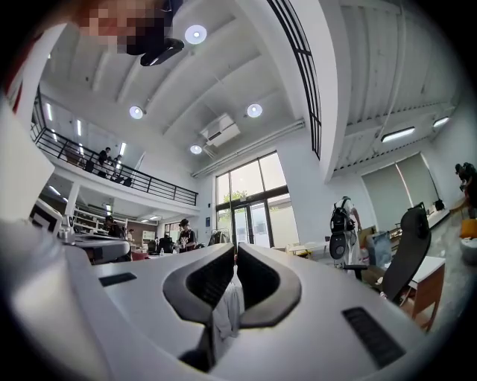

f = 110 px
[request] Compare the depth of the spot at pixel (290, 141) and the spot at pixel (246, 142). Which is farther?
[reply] the spot at pixel (246, 142)
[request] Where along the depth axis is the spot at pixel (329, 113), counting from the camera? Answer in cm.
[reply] 131 cm
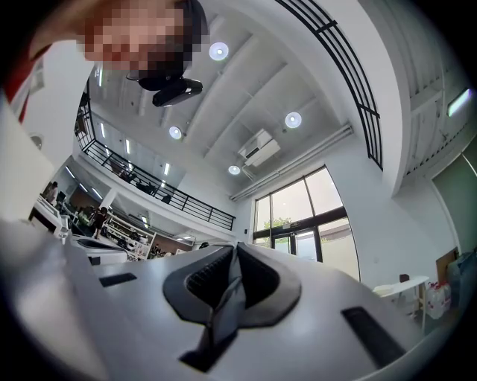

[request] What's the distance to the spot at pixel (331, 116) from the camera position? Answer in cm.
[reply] 300 cm
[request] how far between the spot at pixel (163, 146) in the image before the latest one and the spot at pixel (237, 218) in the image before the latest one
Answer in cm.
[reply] 553 cm
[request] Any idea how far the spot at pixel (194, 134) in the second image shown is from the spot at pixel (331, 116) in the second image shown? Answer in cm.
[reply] 610 cm
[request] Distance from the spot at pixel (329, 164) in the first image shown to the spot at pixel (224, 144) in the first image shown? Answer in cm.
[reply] 500 cm
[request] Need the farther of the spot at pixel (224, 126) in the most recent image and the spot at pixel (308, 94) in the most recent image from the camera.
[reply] the spot at pixel (224, 126) in the most recent image
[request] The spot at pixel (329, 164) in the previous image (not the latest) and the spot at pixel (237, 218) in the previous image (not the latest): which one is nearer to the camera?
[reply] the spot at pixel (329, 164) in the previous image (not the latest)
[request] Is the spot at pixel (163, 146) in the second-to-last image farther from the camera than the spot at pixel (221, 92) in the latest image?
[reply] yes
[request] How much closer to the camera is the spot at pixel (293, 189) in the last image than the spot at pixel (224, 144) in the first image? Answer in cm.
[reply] 154 cm
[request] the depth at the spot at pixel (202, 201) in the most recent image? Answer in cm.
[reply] 544 cm
